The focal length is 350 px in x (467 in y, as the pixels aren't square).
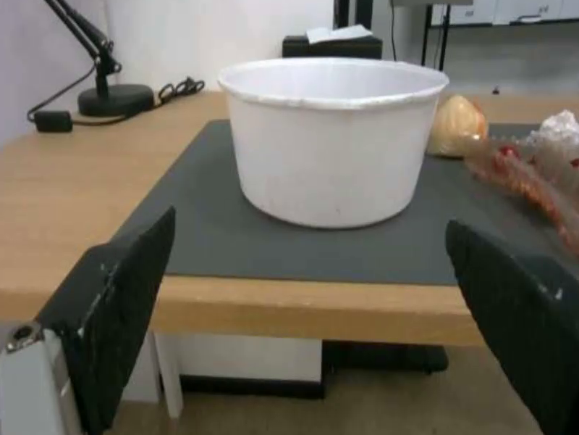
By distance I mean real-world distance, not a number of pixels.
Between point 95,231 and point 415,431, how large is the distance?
106.7 cm

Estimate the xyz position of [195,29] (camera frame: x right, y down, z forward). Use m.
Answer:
(-0.219, -0.331, 0.827)

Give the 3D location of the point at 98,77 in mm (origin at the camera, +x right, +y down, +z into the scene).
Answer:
(-379, -208, 694)

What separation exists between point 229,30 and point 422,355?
1.034 metres

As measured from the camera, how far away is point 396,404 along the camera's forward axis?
1.154 metres

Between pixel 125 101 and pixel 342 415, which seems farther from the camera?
pixel 342 415

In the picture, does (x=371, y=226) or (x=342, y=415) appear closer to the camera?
(x=371, y=226)

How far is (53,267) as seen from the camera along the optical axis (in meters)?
0.288

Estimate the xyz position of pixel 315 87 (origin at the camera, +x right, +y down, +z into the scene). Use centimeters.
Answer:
(3.5, -12.8, 46.6)

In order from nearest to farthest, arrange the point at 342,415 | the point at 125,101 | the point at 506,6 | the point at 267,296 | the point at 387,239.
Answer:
1. the point at 267,296
2. the point at 387,239
3. the point at 125,101
4. the point at 342,415
5. the point at 506,6

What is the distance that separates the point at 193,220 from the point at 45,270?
5.04 inches

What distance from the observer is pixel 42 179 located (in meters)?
0.427

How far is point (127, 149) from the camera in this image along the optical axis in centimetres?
51.1

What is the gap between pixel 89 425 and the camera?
0.077m

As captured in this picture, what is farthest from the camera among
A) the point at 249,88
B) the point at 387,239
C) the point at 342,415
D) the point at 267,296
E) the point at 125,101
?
the point at 342,415

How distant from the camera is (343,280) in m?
0.272

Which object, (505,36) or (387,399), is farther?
(505,36)

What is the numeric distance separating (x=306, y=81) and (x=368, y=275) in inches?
10.01

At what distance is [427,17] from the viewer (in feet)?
8.518

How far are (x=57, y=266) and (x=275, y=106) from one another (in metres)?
0.208

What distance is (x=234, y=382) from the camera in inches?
45.98

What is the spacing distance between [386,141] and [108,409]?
0.253 metres

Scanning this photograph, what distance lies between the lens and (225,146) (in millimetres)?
511
